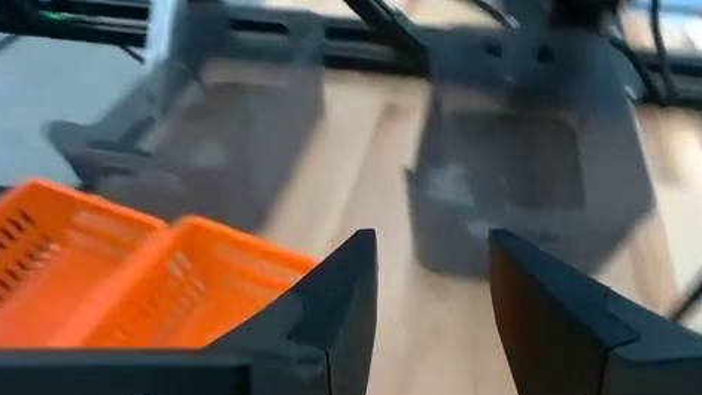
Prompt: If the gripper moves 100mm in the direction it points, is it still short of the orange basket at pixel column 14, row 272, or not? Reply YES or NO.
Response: YES

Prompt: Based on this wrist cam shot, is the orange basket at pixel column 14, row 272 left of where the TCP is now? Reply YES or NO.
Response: YES

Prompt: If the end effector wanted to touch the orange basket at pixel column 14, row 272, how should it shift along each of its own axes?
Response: left 251mm, down 116mm, forward 164mm

